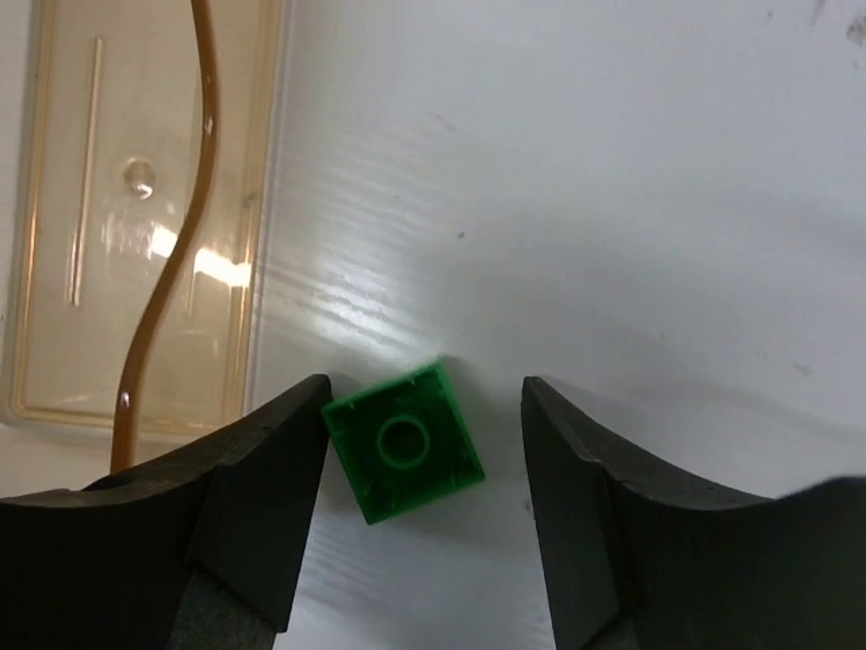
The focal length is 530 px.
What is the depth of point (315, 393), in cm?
13.2
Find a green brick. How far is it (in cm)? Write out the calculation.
Pixel: (407, 454)
Opposite edges: (344, 466), (464, 419)
Size in pixels = sqrt((464 - 344)^2 + (466 - 419)^2) = 129 px
True size ≈ 3.1 cm
Depth = focal length * true size / size in pixels = 530 * 3.1 / 129 = 12.7 cm
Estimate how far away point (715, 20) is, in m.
0.148
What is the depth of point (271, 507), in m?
0.100
